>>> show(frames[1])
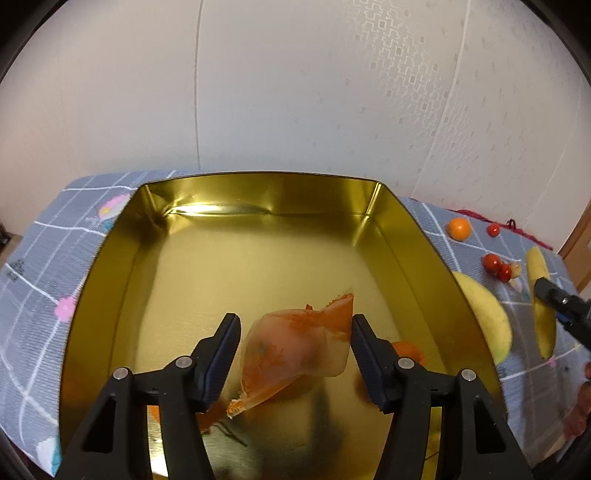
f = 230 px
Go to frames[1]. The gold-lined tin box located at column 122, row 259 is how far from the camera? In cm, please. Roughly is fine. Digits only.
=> 16
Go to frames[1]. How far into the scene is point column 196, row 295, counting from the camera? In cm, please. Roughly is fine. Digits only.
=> 17
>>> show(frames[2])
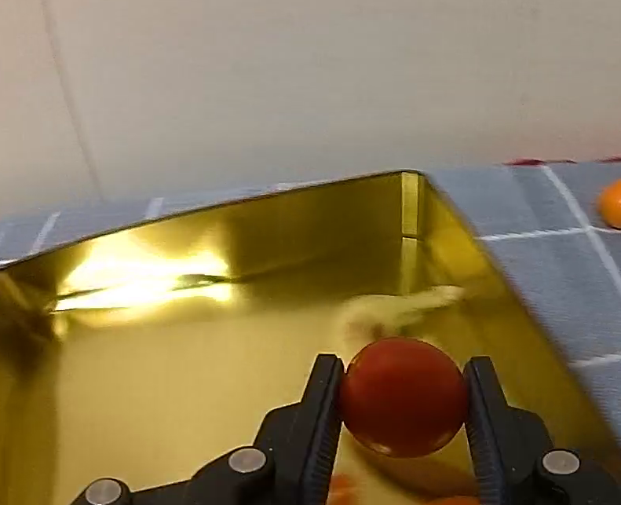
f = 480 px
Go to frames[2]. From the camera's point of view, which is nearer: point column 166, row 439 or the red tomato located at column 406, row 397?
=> red tomato located at column 406, row 397
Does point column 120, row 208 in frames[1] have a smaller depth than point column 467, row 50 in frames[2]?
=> Yes.
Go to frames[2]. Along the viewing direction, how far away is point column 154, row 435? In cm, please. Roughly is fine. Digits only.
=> 22
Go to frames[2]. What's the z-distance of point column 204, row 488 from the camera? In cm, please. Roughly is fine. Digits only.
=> 7
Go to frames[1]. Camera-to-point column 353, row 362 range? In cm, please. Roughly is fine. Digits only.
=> 15
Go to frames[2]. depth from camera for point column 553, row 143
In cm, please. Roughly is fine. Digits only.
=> 38
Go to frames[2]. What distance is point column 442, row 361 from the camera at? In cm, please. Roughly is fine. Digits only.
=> 11
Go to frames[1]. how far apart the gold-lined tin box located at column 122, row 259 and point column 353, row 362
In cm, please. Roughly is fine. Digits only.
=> 21
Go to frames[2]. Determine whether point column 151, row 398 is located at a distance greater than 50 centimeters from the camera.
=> No.
